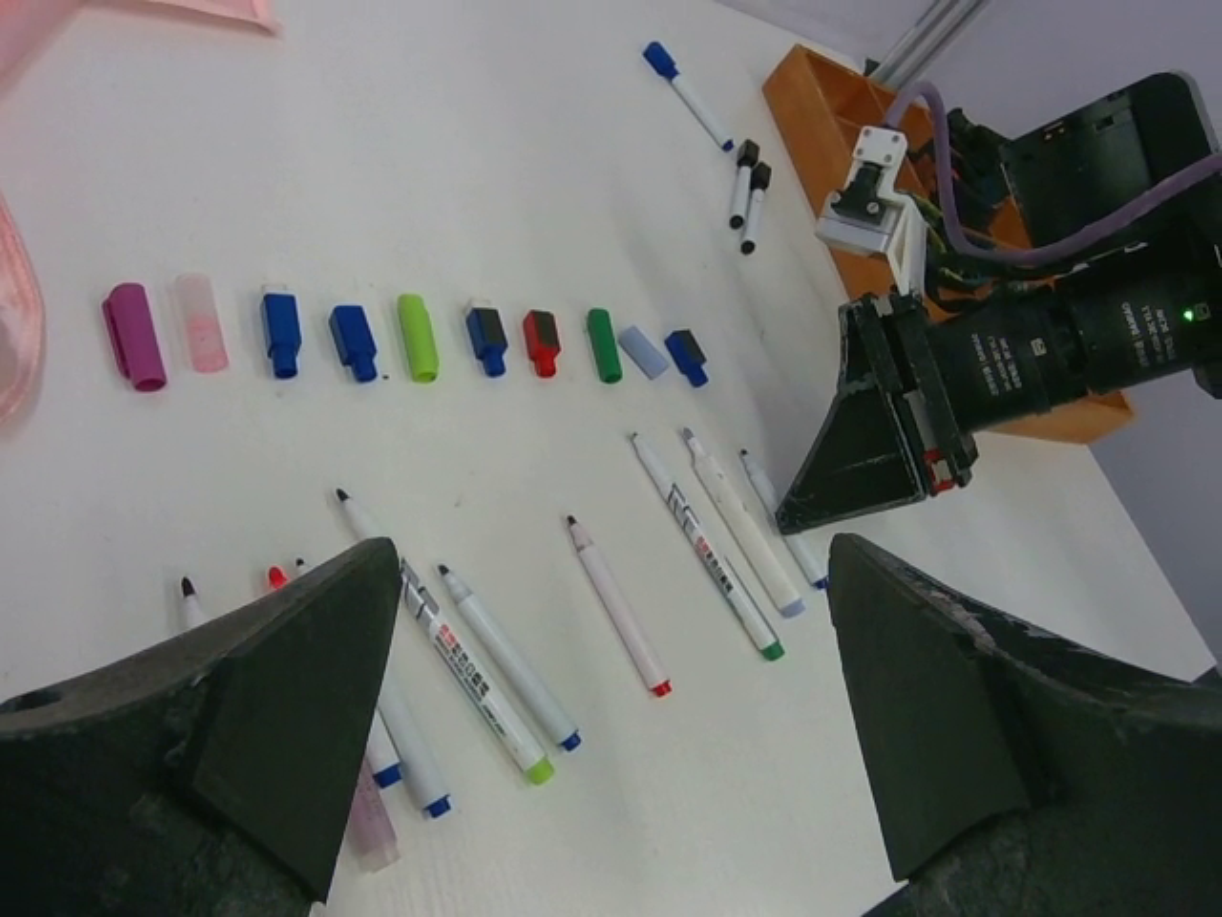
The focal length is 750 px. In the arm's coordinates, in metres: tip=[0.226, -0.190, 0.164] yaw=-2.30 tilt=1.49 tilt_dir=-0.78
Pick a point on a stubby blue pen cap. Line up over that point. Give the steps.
Stubby blue pen cap: pixel (350, 325)
Going straight down, the gripper lands at: (394, 724)
Gap right in the image ≈ -0.047 m
Gap up in the image ≈ 0.156 m
Image right, in the arm's axes = (cos(yaw), sin(yaw)) = (cos(-2.30), sin(-2.30)) = (-0.666, -0.746)
Image up, in the arm's axes = (-sin(yaw), cos(yaw)) = (0.746, -0.666)
Move = gap right × image right + gap up × image up = -0.047 × (-0.666, -0.746) + 0.156 × (0.746, -0.666) = (0.148, -0.069) m
Goal = tip + move = (0.226, -0.190) + (0.148, -0.069) = (0.374, -0.259) m
Length of the move = √(0.148² + (-0.069)²) = 0.163 m
Already lined up (within 0.02 m)? 0.163 ≥ 0.02, so no
